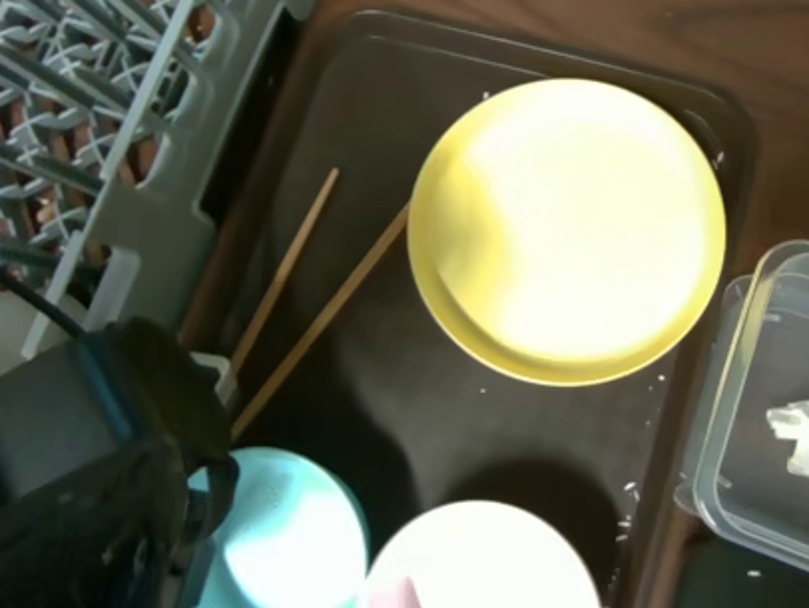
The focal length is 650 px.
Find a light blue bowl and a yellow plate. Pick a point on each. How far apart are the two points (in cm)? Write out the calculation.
Light blue bowl: pixel (285, 547), depth: about 36.3 cm
Yellow plate: pixel (568, 216), depth: about 39.9 cm
Gap in the image plane: about 24.9 cm
Depth gap = 39.9 - 36.3 = 3.6 cm
Distance = sqrt(gap in the image plane^2 + depth gap^2) = sqrt(24.9^2 + 3.6^2) = 25.2 cm
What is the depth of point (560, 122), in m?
0.410
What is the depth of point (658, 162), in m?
0.399
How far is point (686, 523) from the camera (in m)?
0.357
